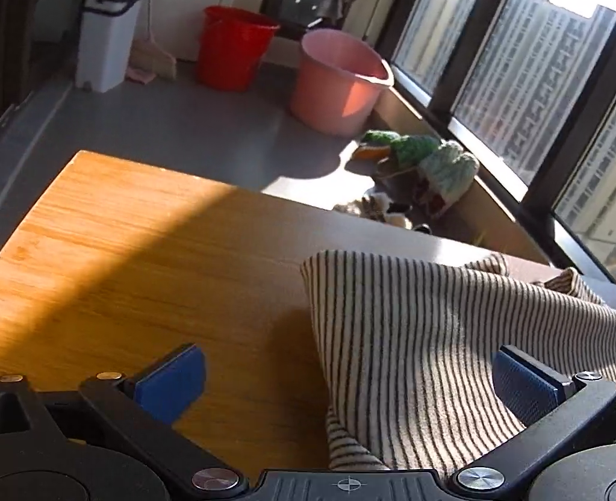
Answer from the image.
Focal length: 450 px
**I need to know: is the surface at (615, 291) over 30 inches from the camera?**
nope

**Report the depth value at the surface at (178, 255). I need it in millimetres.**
222 millimetres

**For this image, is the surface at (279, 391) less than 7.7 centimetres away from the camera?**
nope

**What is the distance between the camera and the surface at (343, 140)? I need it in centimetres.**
178.4 centimetres

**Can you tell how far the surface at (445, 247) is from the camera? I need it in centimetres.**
30.8 centimetres

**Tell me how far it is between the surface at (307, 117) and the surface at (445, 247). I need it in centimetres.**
158.0 centimetres

